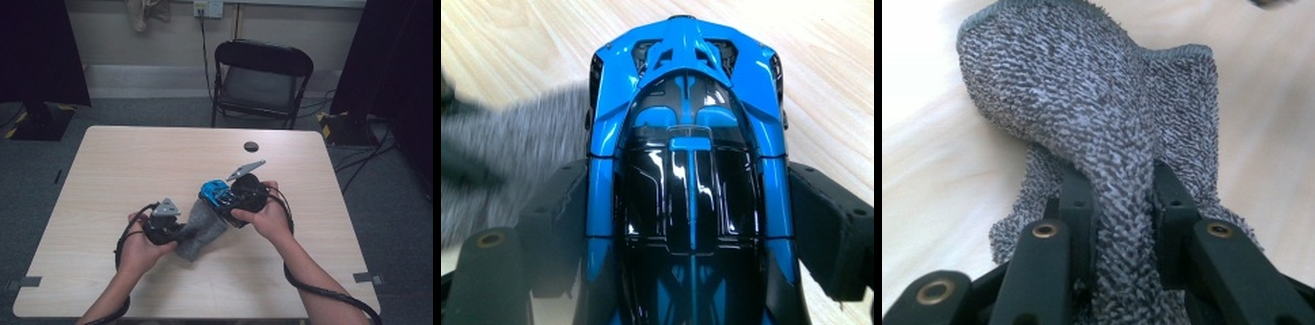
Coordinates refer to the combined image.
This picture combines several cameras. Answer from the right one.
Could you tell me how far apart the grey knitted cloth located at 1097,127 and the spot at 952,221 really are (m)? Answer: 0.092 metres
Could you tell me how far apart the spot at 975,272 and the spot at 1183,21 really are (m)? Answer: 0.242 metres
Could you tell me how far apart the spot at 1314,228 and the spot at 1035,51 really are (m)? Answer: 0.174 metres
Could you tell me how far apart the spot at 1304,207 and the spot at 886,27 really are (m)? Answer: 0.275 metres
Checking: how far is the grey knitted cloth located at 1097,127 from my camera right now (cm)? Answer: 7.7 centimetres
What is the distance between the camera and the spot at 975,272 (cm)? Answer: 12.1 centimetres
